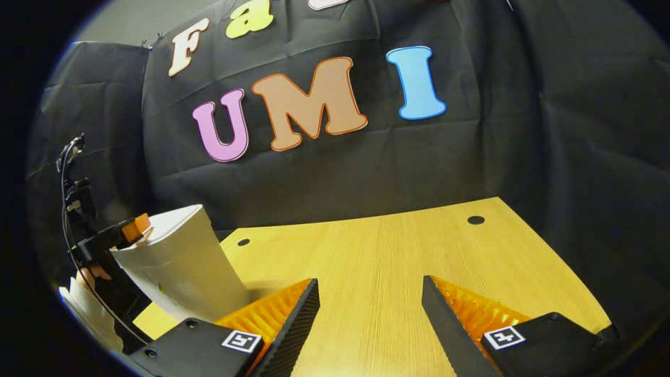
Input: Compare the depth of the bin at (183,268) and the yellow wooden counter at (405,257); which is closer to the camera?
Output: bin
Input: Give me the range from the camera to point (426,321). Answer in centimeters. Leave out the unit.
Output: 34.7
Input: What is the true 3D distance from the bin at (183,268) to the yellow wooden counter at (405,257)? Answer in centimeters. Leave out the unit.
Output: 51.9
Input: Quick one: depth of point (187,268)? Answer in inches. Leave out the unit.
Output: 13.4
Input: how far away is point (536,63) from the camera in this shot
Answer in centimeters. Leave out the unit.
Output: 53.8
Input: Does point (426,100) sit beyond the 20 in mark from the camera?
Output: yes
